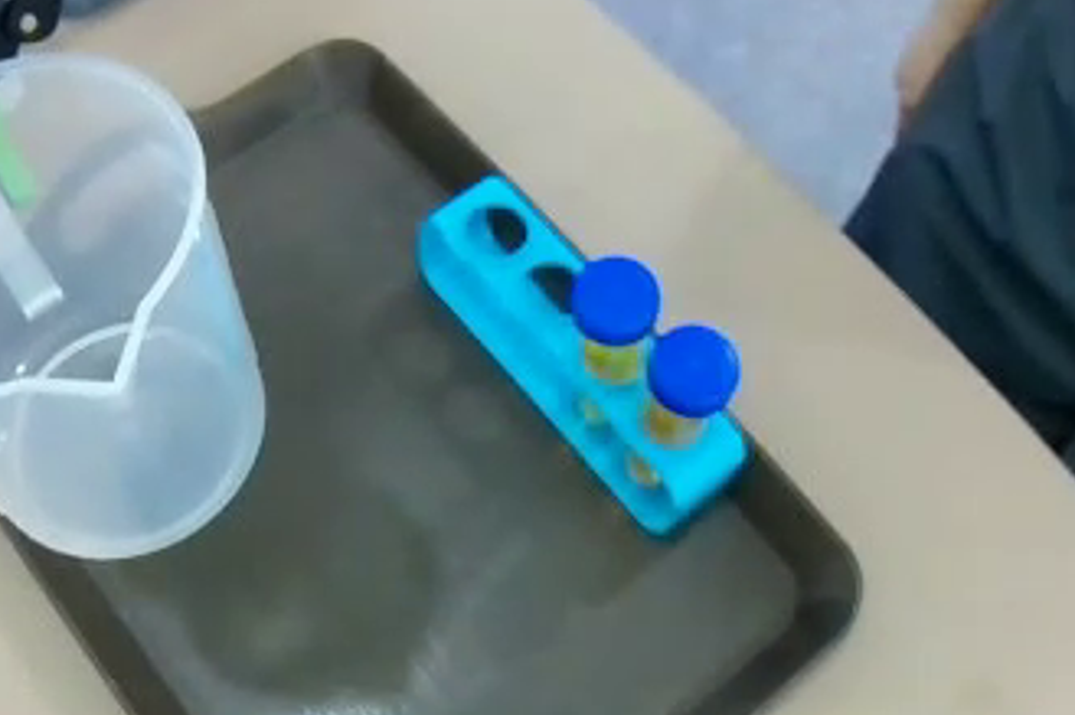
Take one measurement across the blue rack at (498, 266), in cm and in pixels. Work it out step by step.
Real size ≈ 17.6 cm
Edge pixels: (441, 206), (711, 498)
Apparent size = √((711 − 441)² + (498 − 206)²) = 398 px
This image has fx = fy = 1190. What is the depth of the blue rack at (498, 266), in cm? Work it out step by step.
Distance from the camera = focal length × real size ÷ apparent size = 1190 × 17.6 ÷ 398 = 52.6 cm
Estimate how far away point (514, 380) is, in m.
0.548
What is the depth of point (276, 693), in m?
0.508
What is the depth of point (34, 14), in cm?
26.3
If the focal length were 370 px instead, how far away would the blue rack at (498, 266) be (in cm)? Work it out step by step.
Distance from the camera = focal length × real size ÷ apparent size = 370 × 17.6 ÷ 398 = 16.4 cm
